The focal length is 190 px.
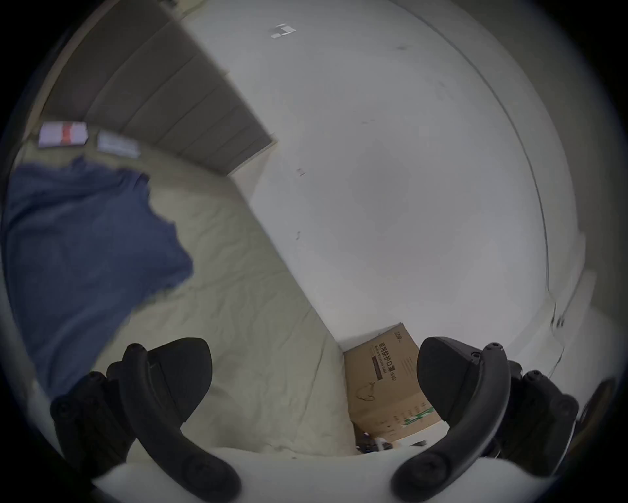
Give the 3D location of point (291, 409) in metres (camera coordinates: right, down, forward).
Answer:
(-0.068, 0.484, 0.438)

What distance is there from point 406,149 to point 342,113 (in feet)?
1.574

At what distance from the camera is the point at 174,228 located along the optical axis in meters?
0.386

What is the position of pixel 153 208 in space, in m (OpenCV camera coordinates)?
(-0.385, -0.105, 0.331)

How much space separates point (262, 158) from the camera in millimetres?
957

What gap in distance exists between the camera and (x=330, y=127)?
918mm

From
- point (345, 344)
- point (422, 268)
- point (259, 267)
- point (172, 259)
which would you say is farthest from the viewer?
point (345, 344)

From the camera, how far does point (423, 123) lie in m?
0.922

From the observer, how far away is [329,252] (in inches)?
45.43

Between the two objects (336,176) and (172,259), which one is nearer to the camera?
(172,259)

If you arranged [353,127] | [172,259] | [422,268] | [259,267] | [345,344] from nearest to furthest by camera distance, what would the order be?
[172,259] < [259,267] < [353,127] < [422,268] < [345,344]

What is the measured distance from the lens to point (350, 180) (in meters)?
1.088

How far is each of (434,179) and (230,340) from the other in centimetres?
133.9

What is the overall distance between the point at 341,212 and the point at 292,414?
1.092 metres

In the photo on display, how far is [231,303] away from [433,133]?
1.528 m

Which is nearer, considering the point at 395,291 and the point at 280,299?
the point at 280,299

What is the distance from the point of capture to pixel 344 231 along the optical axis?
122.3 cm

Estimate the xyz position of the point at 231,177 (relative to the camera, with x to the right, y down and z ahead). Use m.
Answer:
(-0.476, -0.433, 0.951)

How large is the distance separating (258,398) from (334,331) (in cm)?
90.5

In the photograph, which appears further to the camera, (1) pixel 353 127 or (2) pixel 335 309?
(2) pixel 335 309

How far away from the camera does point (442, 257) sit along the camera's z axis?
1.037 metres

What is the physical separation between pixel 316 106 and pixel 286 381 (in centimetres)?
129.3

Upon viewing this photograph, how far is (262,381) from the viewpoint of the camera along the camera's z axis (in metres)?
0.414
